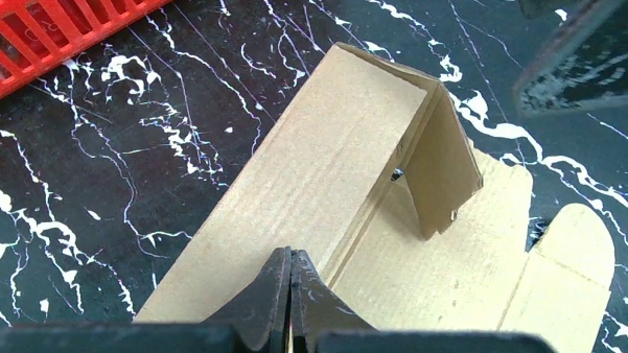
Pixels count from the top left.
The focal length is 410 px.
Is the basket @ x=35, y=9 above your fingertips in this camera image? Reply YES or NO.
YES
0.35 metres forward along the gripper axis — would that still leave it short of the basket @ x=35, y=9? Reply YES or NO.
NO
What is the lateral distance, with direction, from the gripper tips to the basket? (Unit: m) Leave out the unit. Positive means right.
-0.165
